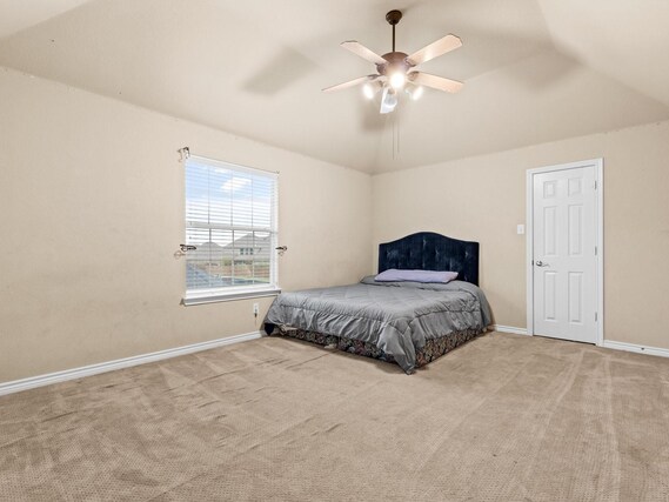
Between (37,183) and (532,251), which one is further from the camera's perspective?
(532,251)

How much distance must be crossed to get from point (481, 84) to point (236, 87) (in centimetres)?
247

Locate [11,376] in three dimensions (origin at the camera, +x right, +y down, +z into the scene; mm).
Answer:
(-2310, 899, 2548)

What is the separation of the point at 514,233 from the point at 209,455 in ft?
13.2

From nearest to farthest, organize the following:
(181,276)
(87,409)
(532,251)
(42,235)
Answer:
(87,409), (42,235), (181,276), (532,251)

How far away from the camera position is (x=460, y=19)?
9.13ft

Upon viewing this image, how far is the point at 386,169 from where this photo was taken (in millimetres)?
5520

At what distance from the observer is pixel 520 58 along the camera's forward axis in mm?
3308

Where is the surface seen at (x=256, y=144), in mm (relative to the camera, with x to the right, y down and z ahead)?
(-895, -1234, 4155)

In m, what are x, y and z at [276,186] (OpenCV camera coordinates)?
(-0.70, -0.79, 4.38)

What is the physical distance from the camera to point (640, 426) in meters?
2.09

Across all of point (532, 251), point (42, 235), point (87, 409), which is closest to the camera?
point (87, 409)

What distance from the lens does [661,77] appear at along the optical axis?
112 inches

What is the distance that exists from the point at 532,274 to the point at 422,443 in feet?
10.1

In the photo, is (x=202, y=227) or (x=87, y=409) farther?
(x=202, y=227)

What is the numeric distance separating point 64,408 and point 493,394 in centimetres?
286

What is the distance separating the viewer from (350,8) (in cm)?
271

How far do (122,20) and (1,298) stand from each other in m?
2.14

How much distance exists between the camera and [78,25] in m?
2.48

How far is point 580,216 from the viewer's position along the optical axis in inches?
155

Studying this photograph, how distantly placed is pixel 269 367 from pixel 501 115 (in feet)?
11.8

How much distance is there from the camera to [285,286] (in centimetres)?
446

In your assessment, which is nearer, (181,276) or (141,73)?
(141,73)
